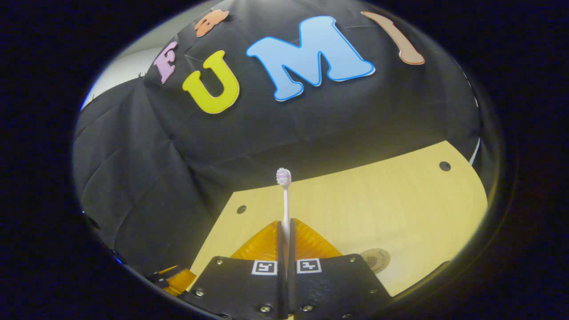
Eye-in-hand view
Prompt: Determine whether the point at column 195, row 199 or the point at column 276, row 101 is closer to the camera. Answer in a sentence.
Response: Weighing the point at column 195, row 199 against the point at column 276, row 101 for camera distance, the nearer is the point at column 276, row 101.

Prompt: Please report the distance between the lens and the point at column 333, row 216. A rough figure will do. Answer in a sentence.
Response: The point at column 333, row 216 sits 39 centimeters from the camera.

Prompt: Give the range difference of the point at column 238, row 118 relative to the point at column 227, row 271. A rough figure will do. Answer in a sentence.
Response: The depth gap between the point at column 227, row 271 and the farther point at column 238, row 118 is 45 centimeters.

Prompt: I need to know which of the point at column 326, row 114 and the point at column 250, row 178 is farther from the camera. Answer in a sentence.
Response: Between the point at column 326, row 114 and the point at column 250, row 178, the greater distance from the camera belongs to the point at column 250, row 178.

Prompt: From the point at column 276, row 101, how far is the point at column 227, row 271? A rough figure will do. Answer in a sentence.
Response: The distance from the point at column 276, row 101 to the point at column 227, row 271 is 49 centimeters.

